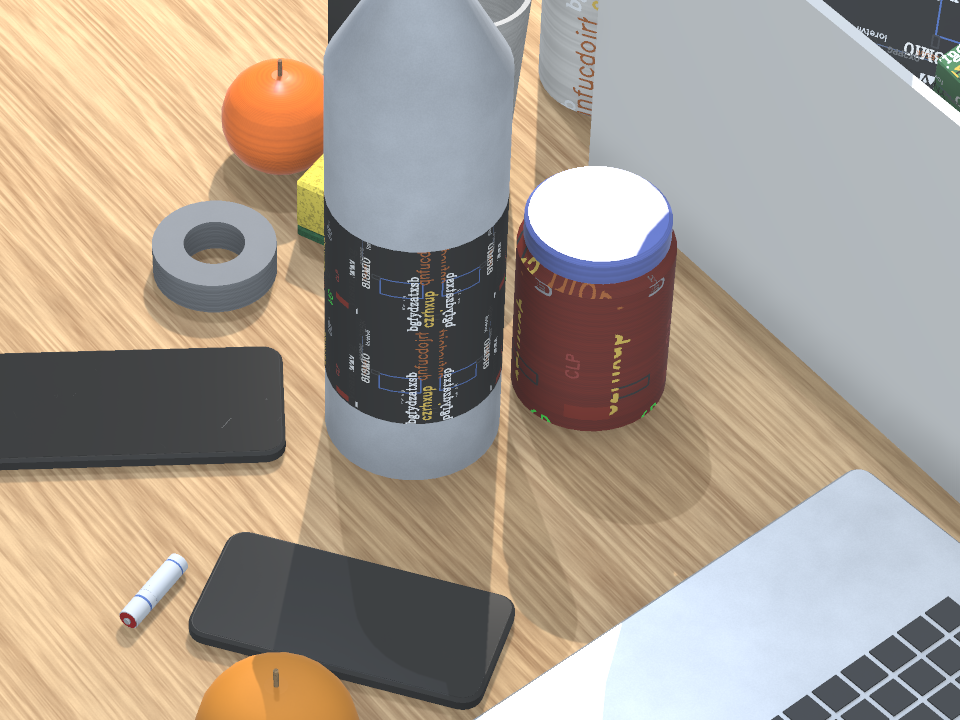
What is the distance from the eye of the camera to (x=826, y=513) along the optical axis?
180.8 cm

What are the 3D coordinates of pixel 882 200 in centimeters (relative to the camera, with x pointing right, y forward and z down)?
(19.3, 177.7, -7.7)

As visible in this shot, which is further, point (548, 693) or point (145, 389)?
point (145, 389)

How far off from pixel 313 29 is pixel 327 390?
0.315m

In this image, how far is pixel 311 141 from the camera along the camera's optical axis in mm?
1957

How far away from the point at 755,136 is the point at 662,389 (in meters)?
0.136

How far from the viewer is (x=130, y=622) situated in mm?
1756

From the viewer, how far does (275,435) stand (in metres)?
1.841

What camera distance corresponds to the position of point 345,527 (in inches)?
71.25

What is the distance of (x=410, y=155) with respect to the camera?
1.681 metres

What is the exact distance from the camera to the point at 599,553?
5.912 ft

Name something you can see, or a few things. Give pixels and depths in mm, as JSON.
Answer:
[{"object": "battery", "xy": [153, 590], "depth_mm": 1764}]

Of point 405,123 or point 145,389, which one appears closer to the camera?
point 405,123

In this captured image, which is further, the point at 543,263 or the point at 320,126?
the point at 320,126

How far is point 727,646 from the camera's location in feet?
5.729

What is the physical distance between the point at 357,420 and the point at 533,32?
13.80 inches

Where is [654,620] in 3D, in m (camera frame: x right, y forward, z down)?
(0.083, 1.757, 0.124)

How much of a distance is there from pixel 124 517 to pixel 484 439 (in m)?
0.182
